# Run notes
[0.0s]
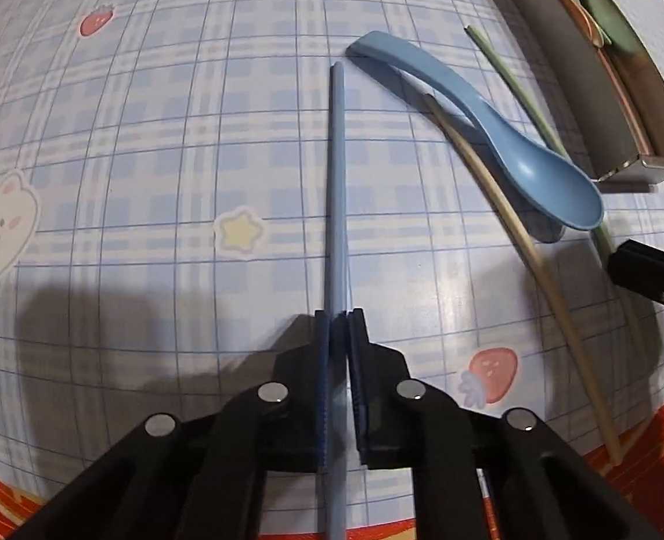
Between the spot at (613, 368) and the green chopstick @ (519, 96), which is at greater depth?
The green chopstick @ (519, 96) sits farther back.
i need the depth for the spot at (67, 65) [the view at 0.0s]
Roughly 139 millimeters.
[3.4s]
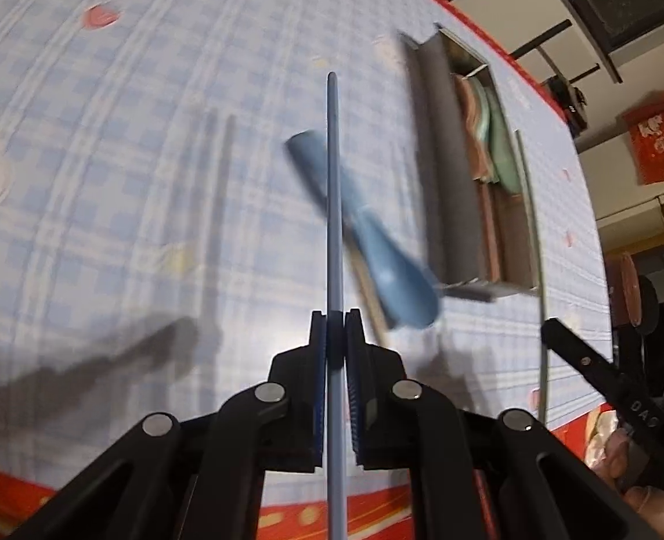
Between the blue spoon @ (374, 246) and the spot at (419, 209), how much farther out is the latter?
That's about 45 millimeters.
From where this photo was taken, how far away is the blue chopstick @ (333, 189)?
The depth is 142 millimeters.
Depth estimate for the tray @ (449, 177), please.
Maybe 280 millimeters.
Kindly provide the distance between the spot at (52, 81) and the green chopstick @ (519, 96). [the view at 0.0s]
I get 269 millimeters.
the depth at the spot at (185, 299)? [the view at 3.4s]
The camera is 165 millimeters from the spot at (185, 299).
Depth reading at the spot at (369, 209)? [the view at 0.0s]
Roughly 142 millimeters from the viewpoint.
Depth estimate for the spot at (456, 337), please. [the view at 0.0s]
The depth is 137 millimeters.
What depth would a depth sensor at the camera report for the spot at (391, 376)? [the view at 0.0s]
Around 84 millimeters.
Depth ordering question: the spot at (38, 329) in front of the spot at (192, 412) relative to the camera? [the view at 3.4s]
Yes.
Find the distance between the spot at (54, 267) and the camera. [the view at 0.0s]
Its depth is about 122 millimeters.
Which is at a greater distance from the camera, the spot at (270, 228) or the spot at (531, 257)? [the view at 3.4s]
The spot at (531, 257).
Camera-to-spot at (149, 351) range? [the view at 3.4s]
I'd say 149 millimeters.
